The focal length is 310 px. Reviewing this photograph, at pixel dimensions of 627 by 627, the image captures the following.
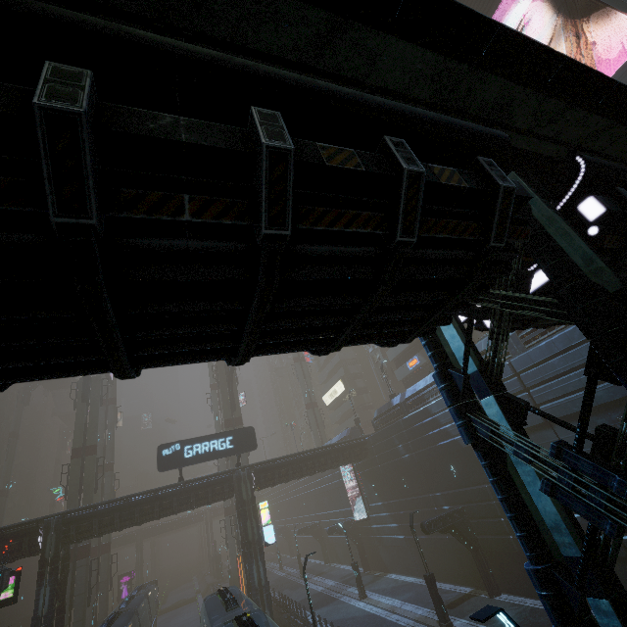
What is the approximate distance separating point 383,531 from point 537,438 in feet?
68.0

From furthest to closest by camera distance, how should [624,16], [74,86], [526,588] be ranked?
[624,16] → [526,588] → [74,86]

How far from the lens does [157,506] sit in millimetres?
24531

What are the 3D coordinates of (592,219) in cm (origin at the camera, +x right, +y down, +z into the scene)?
(428, -144, 481)

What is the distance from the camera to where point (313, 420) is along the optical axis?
54000mm

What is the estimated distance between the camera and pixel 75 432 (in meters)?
33.8

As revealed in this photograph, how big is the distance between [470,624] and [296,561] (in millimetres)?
42659

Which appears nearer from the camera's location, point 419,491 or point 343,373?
point 419,491

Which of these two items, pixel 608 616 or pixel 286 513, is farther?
pixel 286 513

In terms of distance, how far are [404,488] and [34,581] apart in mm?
60126

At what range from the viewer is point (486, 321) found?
21.4ft

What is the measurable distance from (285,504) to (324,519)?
1875 cm

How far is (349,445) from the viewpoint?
105 ft

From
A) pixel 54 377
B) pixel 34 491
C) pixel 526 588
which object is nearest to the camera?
pixel 54 377

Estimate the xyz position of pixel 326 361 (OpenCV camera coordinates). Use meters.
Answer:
(2.90, 10.62, 68.62)

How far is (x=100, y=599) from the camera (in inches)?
1373

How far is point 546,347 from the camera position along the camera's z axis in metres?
16.6

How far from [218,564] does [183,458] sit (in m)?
49.9

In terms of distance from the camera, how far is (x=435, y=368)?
6000mm

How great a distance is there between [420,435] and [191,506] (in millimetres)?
19735

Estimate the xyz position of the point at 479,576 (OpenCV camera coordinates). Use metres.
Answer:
(11.35, 17.97, 21.42)

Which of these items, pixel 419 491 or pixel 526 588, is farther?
pixel 419 491

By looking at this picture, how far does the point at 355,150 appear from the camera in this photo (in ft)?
9.89
